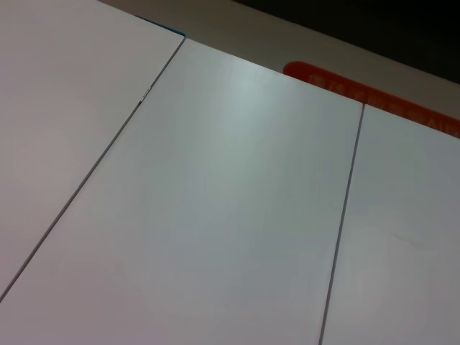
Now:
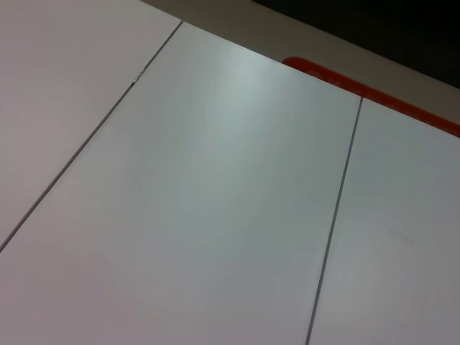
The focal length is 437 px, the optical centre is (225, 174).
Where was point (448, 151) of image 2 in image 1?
[450, 154]
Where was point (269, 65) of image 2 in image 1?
[271, 77]
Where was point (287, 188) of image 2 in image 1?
[293, 198]
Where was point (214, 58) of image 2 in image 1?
[217, 73]
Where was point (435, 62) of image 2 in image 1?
[437, 61]
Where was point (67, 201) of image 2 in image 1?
[83, 220]
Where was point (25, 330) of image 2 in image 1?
out of view
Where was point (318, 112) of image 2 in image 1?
[321, 121]
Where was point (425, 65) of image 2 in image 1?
[427, 63]
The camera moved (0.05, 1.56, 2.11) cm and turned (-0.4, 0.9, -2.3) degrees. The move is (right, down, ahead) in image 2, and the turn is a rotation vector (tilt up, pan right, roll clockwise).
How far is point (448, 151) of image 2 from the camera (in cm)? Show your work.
Match in image 1: (450, 154)
Lens distortion: small
Corrected for the turn = (450, 154) rotated by (0.4, -0.9, 2.3) degrees = (442, 160)
Shift in y = 160 − 151 = 9 px, too small to triangulate
Depth by eye ≈ 83.1 cm
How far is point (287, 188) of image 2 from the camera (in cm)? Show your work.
Match in image 1: (293, 198)
Lens distortion: small
Corrected for the turn = (293, 198) rotated by (0.4, -0.9, 2.3) degrees = (285, 197)
Shift in y = 197 − 188 = 9 px, too small to triangulate
Depth by eye ≈ 68.0 cm
